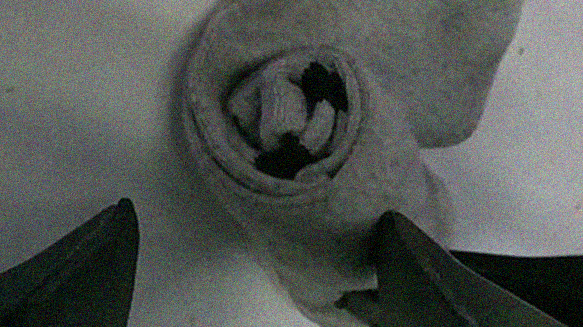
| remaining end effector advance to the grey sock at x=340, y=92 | 2 cm |
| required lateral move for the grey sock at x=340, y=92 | right |
